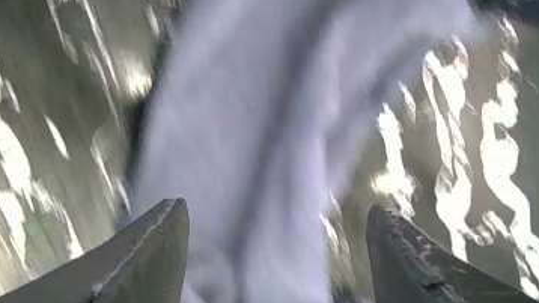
[request] How far ahead, along the approach direction, is the grey towel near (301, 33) from the gripper fingers? Use a full sentence.
[reply] The along-axis distance from the fingertips to the grey towel works out to 162 mm.
[request] By how much, and which way, is the grey towel off to the side of the gripper? Use a full sentence.
[reply] The left-right offset of the grey towel with respect to the end effector is 10 mm to the right.
